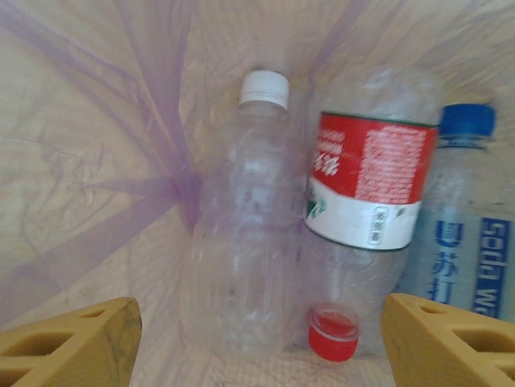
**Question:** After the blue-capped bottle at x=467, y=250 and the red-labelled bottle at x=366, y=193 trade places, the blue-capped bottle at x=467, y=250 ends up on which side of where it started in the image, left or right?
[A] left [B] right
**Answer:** [A]

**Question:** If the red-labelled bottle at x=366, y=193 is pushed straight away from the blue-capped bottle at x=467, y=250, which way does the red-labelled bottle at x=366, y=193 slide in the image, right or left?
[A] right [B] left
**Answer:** [B]

